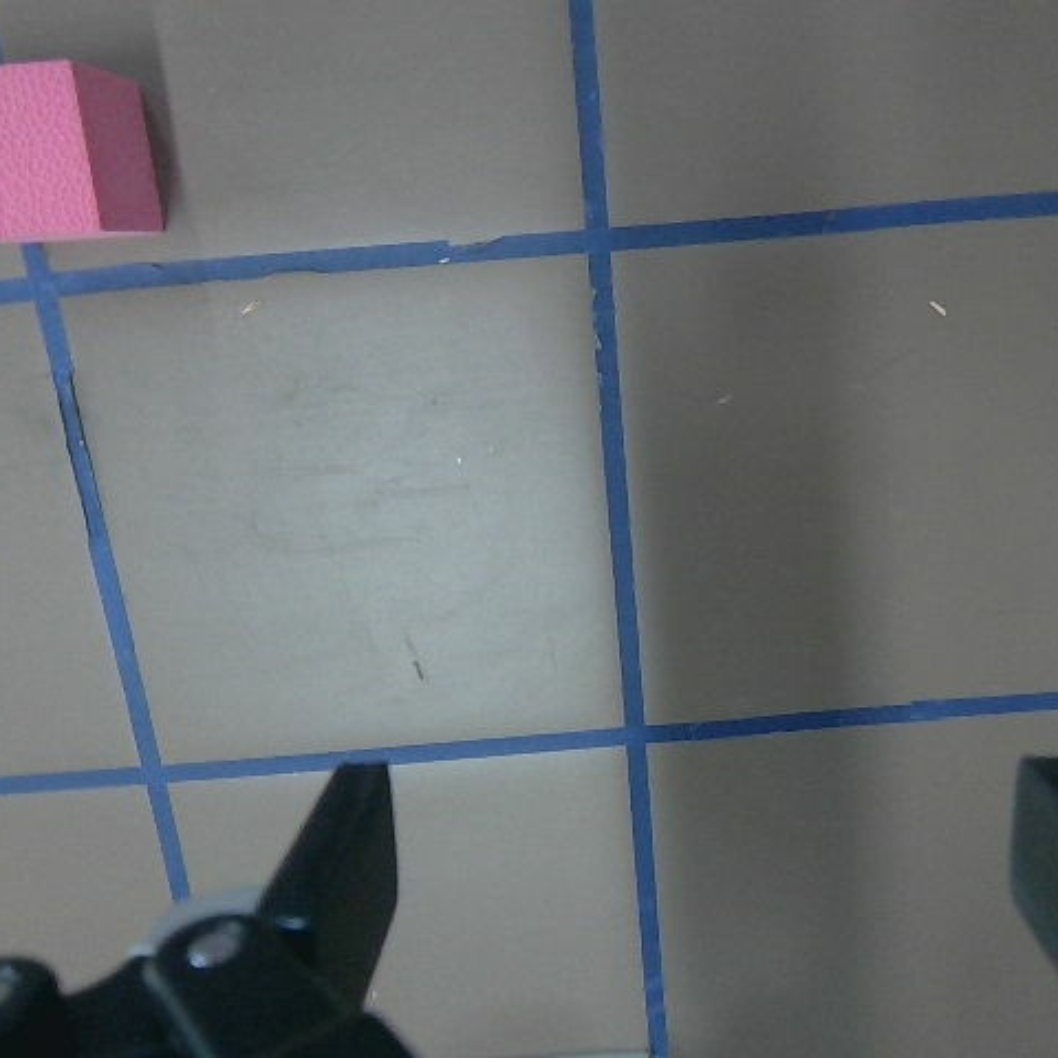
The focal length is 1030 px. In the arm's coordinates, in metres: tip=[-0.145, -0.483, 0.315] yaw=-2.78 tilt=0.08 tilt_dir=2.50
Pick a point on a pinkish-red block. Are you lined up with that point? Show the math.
Pinkish-red block: at (34, 148)
Where the gripper would land: (637, 419)
Gap right in the picture ≈ -0.217 m
Gap up in the picture ≈ 0.115 m
Picture right, in the arm's axes = (cos(yaw), sin(yaw)) = (cos(-2.78), sin(-2.78)) = (-0.935, -0.354)
Picture up, in the arm's axes = (-sin(yaw), cos(yaw)) = (0.354, -0.935)
Move = gap right * picture right + gap up * picture up = -0.217 * (-0.935, -0.354) + 0.115 * (0.354, -0.935) = (0.244, -0.031) m
New position = tip + move = (-0.145, -0.483) + (0.244, -0.031) = (0.099, -0.514) m
Distance to move = sqrt(0.244^2 + (-0.031)^2) = 0.246 m
Lined up (within 0.02 m)? 0.246 >= 0.02, so no
